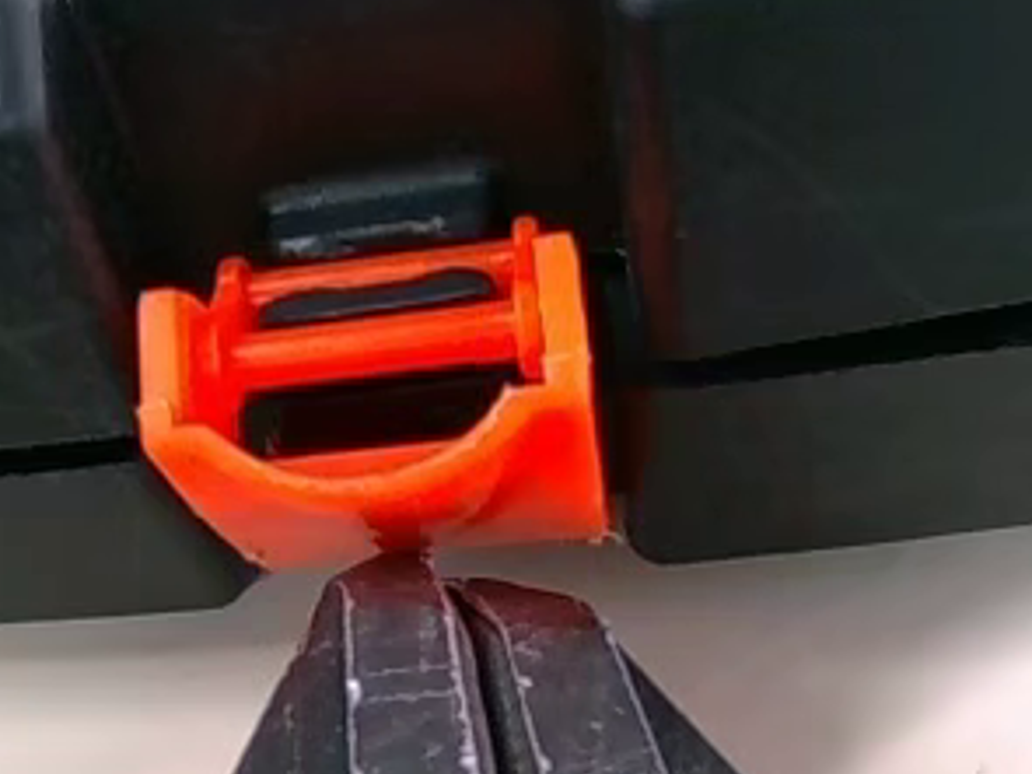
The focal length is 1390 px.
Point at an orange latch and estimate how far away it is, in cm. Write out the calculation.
Position in the image: (390, 401)
Edge pixels: (140, 426), (589, 376)
Size in the image = sqrt((589 - 140)**2 + (426 - 376)**2) = 452 px
Actual size ~ 2.6 cm
Distance = focal length * actual size / size in the image = 1390 * 2.6 / 452 = 8.0 cm
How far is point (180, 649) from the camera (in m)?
0.124
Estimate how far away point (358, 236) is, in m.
0.087
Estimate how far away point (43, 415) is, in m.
0.093
